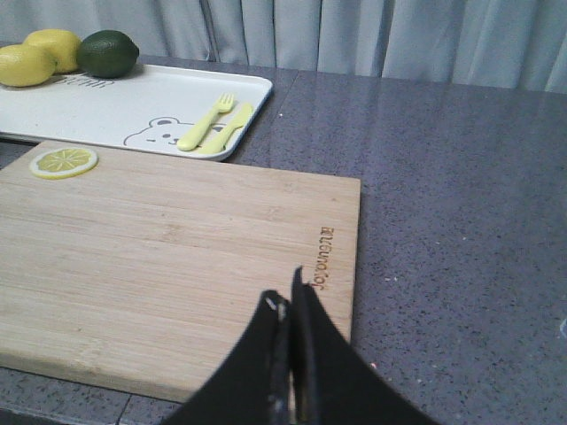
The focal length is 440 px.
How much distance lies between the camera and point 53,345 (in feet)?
0.83

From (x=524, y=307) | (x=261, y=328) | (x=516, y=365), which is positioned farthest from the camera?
(x=524, y=307)

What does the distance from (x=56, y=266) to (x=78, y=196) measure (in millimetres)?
90

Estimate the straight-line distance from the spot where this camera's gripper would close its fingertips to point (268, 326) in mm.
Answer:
27

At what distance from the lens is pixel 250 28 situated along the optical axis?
0.72 meters

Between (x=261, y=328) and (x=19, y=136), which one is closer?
(x=261, y=328)

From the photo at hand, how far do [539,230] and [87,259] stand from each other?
1.224ft

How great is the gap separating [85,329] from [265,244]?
0.435 feet

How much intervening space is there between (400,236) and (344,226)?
0.05m

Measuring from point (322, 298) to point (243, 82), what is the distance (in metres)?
0.46

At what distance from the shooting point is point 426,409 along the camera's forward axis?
0.802ft

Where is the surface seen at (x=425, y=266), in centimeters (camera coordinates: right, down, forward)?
(11.4, 5.0, 34.3)

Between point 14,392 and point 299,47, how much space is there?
63.2 centimetres

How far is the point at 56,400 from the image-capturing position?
24.2 centimetres

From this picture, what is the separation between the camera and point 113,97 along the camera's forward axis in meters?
0.60

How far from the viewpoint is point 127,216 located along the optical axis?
35.5 cm

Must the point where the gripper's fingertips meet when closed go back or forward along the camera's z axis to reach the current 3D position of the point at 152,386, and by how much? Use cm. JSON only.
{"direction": "forward", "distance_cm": 12.1}

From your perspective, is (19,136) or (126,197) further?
(19,136)

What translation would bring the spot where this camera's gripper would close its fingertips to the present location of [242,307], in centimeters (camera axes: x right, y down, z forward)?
(-2.7, 3.5, 16.2)

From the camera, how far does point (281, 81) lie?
69.0cm

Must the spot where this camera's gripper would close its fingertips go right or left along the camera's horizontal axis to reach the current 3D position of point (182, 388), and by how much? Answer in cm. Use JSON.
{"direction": "left", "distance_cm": 5.6}

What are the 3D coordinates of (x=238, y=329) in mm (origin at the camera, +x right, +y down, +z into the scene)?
(-25, 77, 265)

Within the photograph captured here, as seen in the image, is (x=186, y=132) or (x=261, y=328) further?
(x=186, y=132)

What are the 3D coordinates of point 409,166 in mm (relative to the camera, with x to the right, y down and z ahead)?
(141, -40, 477)

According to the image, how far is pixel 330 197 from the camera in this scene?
0.39 m

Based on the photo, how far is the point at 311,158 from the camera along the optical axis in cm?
48.3

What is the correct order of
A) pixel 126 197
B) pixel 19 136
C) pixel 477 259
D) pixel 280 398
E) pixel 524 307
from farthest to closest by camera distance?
pixel 19 136
pixel 126 197
pixel 477 259
pixel 524 307
pixel 280 398
